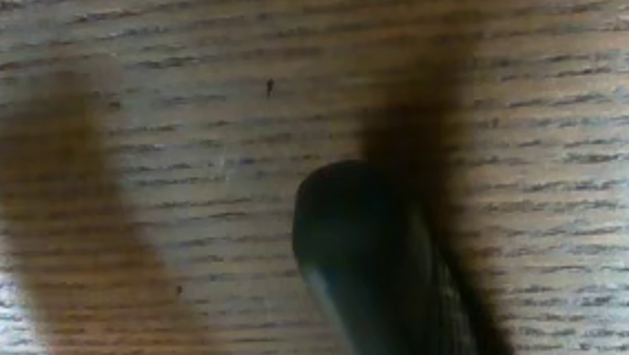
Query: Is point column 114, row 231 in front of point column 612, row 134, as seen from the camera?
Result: nope
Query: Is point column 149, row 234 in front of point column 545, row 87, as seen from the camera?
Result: nope
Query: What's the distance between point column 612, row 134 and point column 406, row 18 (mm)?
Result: 25
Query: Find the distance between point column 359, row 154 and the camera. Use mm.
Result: 80
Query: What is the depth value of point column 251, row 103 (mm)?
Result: 80
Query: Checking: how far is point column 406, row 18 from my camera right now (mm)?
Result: 70
